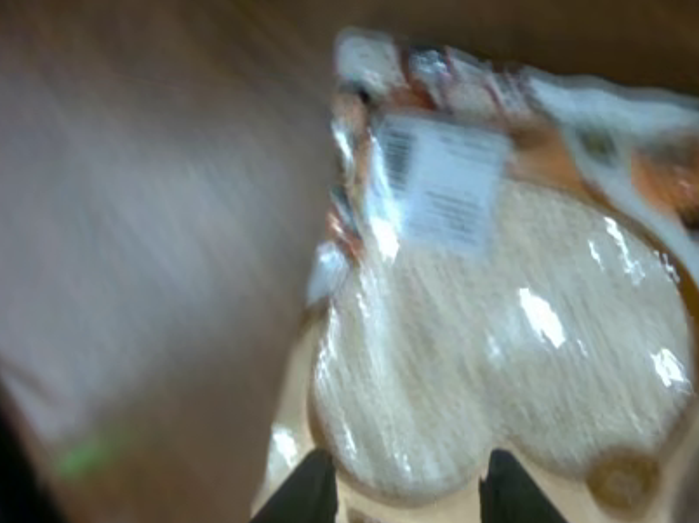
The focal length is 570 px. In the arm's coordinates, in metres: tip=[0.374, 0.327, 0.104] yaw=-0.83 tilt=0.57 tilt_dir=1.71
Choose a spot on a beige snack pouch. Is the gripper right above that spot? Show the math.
Beige snack pouch: at (545, 284)
Spot straight below the gripper: (556, 341)
Error right in the image ≈ -0.004 m
Error up in the image ≈ 0.019 m
Image right, in the arm's axes = (cos(yaw), sin(yaw)) = (cos(-0.83), sin(-0.83)) = (0.675, -0.738)
Image up, in the arm's axes = (-sin(yaw), cos(yaw)) = (0.738, 0.675)
Move = error right × image right + error up × image up = -0.004 × (0.675, -0.738) + 0.019 × (0.738, 0.675) = (0.011, 0.016) m
Goal = tip + move = (0.374, 0.327) + (0.011, 0.016) = (0.385, 0.343) m
Distance to move = √(0.011² + 0.016²) = 0.019 m
Lined up (within 0.02 m)? 0.019 < 0.02, so yes
